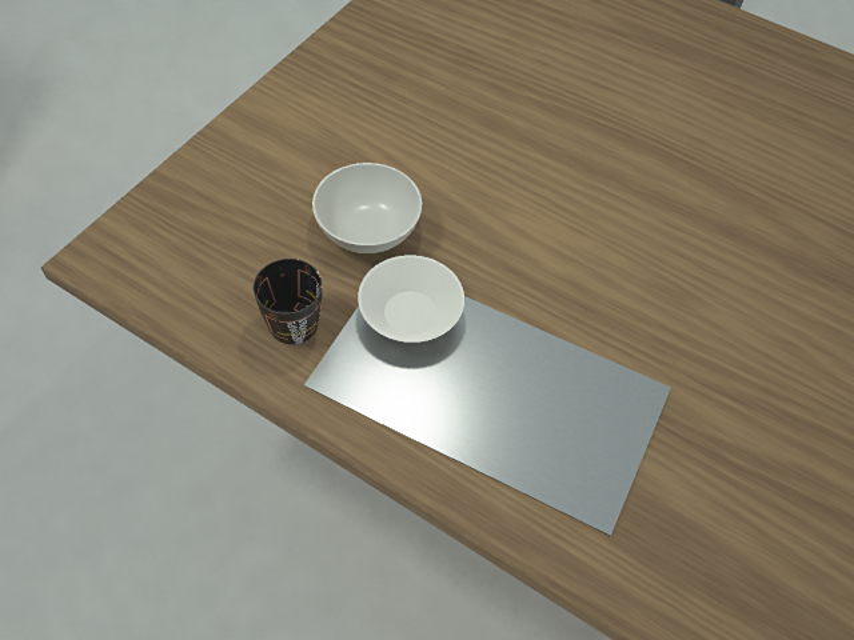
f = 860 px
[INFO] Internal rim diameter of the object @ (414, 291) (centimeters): 11.8
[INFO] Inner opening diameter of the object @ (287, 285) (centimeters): 7.4
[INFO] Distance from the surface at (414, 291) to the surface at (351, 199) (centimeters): 16.1
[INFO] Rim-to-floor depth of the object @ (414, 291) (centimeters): 3.2
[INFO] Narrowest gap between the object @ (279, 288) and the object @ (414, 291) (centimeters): 4.3
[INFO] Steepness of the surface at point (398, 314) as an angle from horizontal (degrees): 0
